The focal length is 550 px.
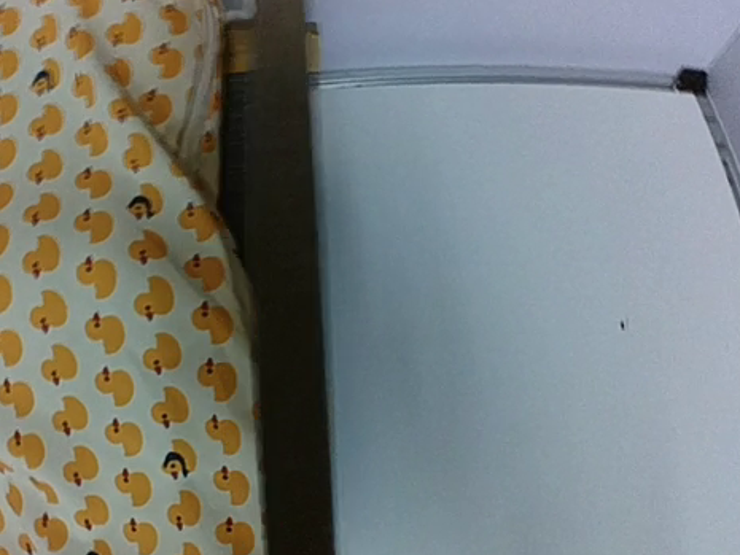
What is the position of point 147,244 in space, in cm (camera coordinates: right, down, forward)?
(-8.7, -1.4, 20.2)

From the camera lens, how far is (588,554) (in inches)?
11.65

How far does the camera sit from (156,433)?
0.192 m

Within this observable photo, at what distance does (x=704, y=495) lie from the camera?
0.310m

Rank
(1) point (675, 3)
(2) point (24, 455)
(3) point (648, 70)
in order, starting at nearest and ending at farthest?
(2) point (24, 455) < (1) point (675, 3) < (3) point (648, 70)

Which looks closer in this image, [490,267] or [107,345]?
[107,345]

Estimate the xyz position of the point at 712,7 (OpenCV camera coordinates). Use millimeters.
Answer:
(288, -228, 361)

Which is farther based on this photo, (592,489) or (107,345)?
(592,489)

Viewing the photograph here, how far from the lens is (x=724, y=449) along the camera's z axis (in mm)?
322

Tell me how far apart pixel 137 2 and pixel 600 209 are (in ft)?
1.062

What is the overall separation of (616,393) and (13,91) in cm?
38.1

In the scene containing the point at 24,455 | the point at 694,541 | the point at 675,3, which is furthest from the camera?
the point at 675,3

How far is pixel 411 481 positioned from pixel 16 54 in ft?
1.013

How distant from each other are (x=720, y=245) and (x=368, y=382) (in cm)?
29.6

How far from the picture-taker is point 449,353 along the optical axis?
0.333 metres

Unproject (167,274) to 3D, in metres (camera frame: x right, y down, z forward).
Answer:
(-0.078, -0.002, 0.201)

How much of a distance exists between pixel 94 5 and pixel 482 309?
0.916 feet

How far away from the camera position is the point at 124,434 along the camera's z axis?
0.190 m

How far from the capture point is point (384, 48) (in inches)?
15.61

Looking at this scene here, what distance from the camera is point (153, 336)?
19.6cm

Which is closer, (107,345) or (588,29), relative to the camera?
(107,345)

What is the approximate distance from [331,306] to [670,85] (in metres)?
0.374

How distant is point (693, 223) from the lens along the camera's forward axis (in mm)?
377
